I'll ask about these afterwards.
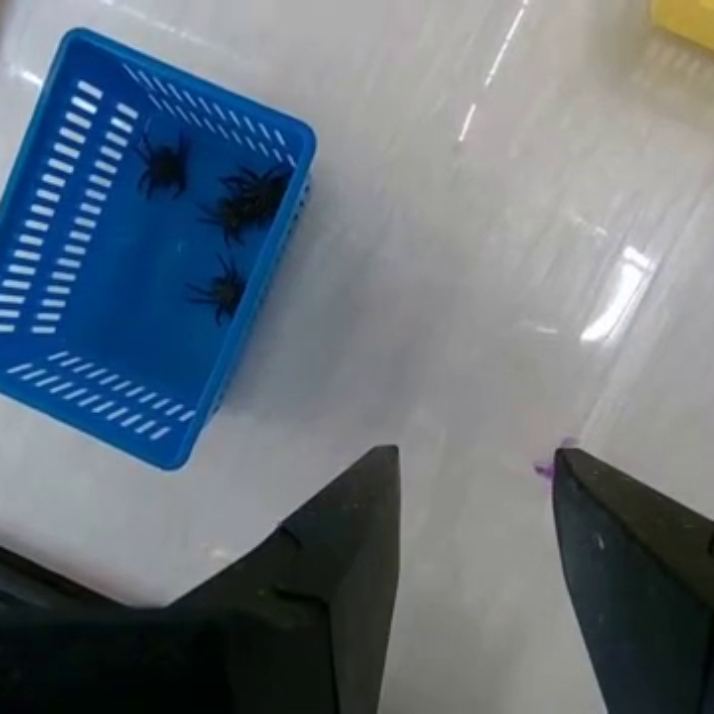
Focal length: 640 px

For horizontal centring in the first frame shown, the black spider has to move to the right.
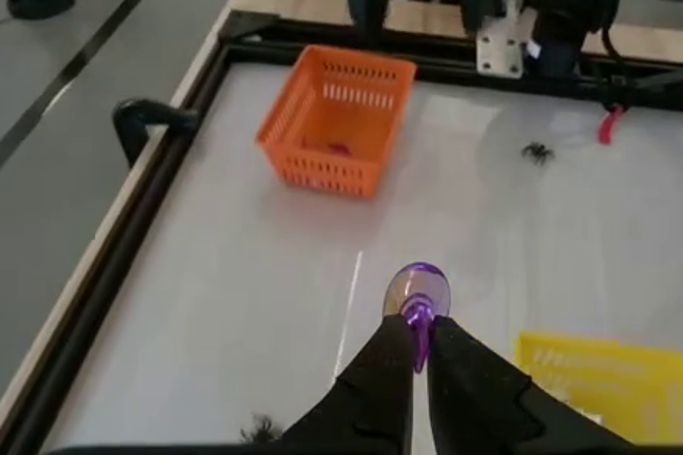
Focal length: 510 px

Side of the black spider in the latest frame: right.
